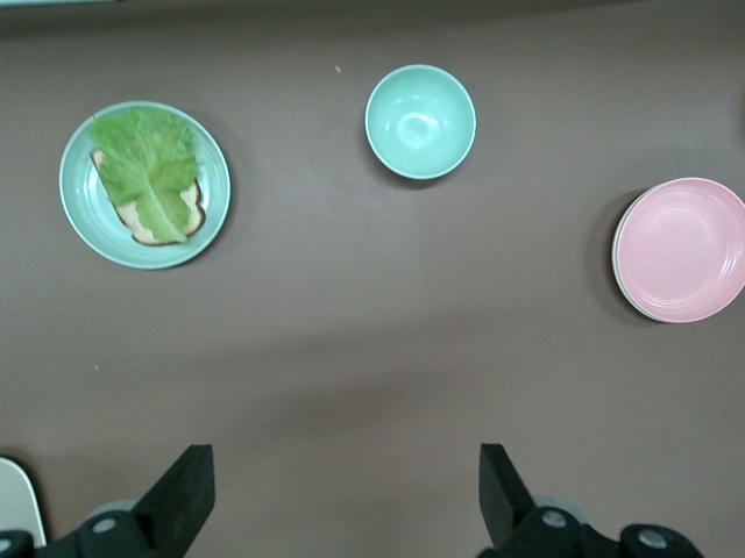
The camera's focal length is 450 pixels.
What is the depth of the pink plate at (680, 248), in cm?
61.7
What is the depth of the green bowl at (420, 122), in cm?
55.1
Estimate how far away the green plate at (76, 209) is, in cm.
53.3
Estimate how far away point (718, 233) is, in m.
0.62
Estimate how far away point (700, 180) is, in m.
0.60
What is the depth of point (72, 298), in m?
0.57
